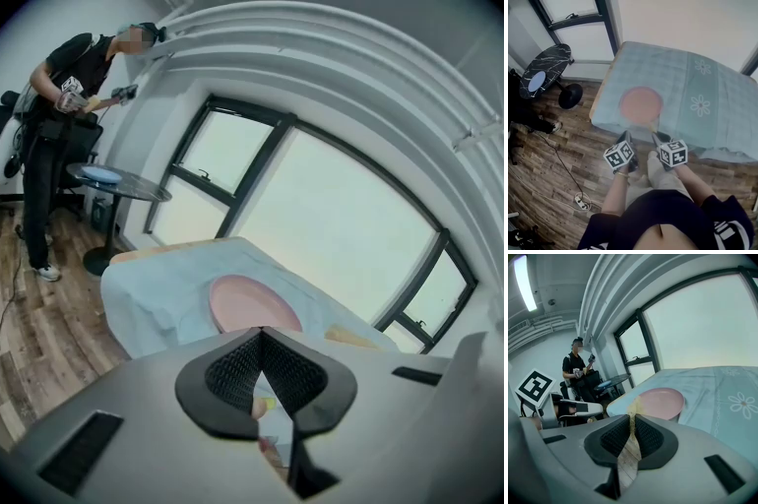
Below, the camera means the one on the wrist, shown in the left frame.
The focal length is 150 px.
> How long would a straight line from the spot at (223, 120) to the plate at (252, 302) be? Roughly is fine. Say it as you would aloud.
One hundred sixty-five centimetres.
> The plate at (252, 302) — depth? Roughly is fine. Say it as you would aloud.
Thirty-eight centimetres.
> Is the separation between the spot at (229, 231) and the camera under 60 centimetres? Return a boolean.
False
